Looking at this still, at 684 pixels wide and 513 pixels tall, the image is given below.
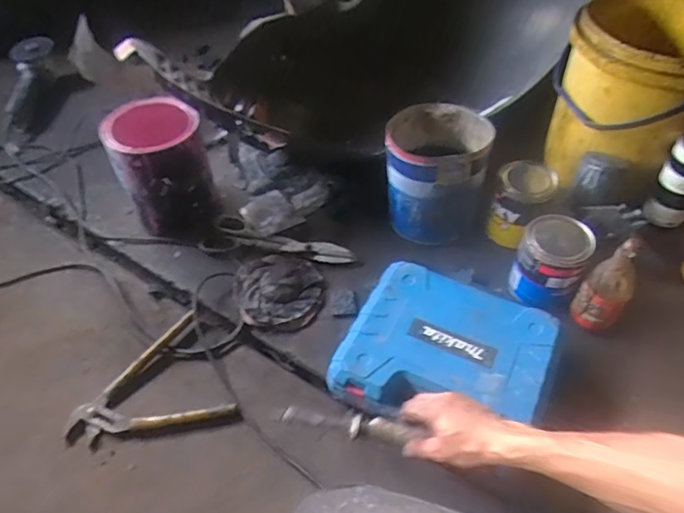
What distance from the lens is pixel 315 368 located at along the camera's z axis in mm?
773

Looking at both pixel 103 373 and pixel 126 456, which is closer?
pixel 126 456

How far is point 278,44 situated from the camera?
3.316ft

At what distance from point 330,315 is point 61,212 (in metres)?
0.597

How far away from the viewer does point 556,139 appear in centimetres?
94.4

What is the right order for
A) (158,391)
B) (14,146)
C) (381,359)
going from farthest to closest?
(14,146), (158,391), (381,359)

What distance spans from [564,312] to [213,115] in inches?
25.30

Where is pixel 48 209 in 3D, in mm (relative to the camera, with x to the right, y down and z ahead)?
(-585, -94, 1004)

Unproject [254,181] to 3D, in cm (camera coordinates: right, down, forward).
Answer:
(-17.5, -15.0, 100.6)

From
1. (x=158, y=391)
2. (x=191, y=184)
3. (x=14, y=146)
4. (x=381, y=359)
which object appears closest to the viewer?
(x=381, y=359)

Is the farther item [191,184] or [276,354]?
[191,184]

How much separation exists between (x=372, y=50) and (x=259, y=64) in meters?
0.304

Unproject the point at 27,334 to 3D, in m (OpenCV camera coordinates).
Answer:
(-0.522, 0.129, 0.837)

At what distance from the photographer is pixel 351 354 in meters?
0.702

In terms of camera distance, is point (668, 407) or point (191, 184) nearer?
point (668, 407)

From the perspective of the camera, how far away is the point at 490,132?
832 millimetres

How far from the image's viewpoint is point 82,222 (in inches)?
38.16

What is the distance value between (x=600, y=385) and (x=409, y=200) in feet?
1.332

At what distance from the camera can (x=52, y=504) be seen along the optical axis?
0.662 meters

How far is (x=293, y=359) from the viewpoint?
781 mm

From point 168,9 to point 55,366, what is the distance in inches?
45.61

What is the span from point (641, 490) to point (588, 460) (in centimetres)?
4.5

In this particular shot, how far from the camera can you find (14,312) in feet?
2.820
